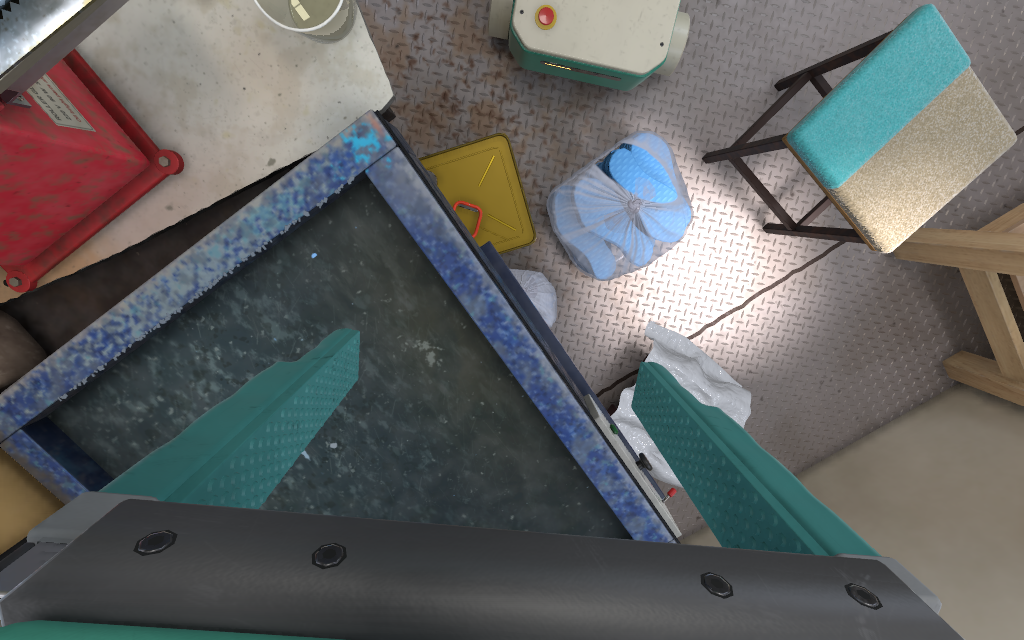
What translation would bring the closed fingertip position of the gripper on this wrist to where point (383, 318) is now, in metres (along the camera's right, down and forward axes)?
(-0.175, -0.025, 0.419)

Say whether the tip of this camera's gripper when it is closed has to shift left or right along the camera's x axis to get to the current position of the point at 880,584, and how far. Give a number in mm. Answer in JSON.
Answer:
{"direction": "right", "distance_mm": 66}

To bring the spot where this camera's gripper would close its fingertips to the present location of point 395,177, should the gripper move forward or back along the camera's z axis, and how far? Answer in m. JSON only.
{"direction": "forward", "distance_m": 0.336}

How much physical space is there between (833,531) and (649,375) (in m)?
0.098

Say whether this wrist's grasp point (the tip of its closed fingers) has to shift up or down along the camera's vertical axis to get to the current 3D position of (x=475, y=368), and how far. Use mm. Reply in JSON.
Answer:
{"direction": "down", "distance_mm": 48}

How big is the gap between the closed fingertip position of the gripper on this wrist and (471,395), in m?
0.464

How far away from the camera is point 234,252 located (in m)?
0.559

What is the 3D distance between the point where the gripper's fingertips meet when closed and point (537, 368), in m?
0.409

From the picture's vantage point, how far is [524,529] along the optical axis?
721 millimetres

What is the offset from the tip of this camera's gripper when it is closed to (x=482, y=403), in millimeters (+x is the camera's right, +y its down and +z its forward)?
(-39, 101, 456)

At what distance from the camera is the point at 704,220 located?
1299 millimetres

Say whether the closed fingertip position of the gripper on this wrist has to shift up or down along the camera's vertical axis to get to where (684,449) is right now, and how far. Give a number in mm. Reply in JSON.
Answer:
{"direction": "down", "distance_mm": 22}

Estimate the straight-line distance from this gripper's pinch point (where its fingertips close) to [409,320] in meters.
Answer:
0.444

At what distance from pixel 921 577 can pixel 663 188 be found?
45.22 inches

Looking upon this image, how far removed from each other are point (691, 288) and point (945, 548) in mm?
893

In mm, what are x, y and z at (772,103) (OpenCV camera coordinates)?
(718, -597, 1225)

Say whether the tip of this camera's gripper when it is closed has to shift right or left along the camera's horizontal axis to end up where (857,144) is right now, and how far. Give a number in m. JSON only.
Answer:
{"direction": "right", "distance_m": 0.657}

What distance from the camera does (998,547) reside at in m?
1.056

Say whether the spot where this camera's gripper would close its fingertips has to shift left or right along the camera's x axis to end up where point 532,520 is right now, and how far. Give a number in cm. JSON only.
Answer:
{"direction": "right", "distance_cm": 3.9}

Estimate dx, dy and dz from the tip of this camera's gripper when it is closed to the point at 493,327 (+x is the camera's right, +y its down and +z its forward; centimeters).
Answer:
(-1.9, -1.3, 38.8)
